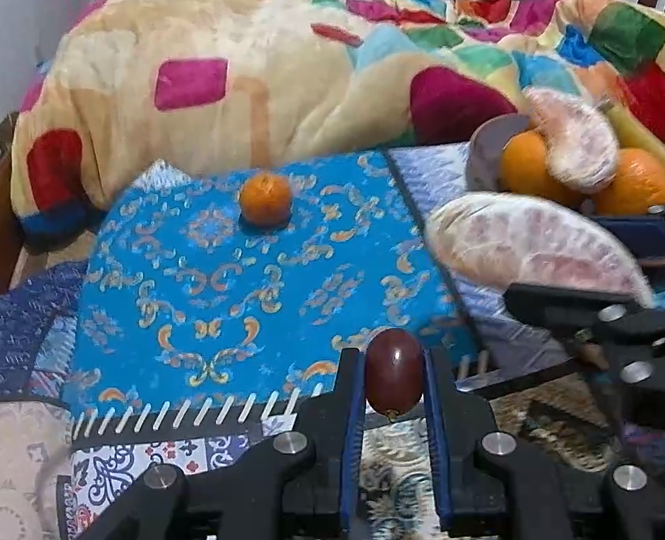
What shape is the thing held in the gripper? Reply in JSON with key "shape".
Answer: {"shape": "oval"}
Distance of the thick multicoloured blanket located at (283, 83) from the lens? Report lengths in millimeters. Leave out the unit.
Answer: 472
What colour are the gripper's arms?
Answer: Mostly black
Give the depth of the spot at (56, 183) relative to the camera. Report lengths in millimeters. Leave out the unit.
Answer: 475
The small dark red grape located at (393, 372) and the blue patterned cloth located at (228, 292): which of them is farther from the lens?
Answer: blue patterned cloth
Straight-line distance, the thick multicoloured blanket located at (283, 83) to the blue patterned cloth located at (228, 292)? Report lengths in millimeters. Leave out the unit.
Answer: 335
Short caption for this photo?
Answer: Gripper holding a grape near other fruit
